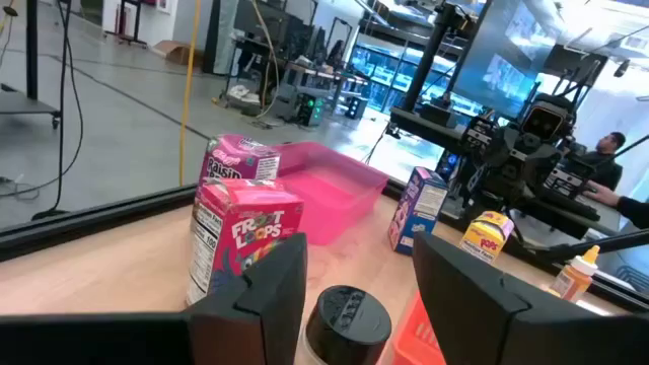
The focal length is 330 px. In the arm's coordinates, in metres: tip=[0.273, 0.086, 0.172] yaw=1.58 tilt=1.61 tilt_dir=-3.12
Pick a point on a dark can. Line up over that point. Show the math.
Dark can: at (348, 323)
Spot straight below the gripper: below the picture
Gap right in the picture ≈ 0.019 m
Gap up in the picture ≈ 0.032 m
Picture right, in the arm's axes = (cos(yaw), sin(yaw)) = (cos(1.58), sin(1.58)) = (-0.009, 1.000)
Picture up, in the arm's axes = (-sin(yaw), cos(yaw)) = (-1.000, -0.009)
Move = gap right × picture right + gap up × picture up = 0.019 × (-0.009, 1.000) + 0.032 × (-1.000, -0.009) = (-0.032, 0.019) m
New position = tip + move = (0.273, 0.086) + (-0.032, 0.019) = (0.241, 0.105) m
Distance to move = √((-0.032)² + 0.019²) = 0.037 m
Lined up to begin with (within 0.02 m)? 0.037 ≥ 0.02, so no
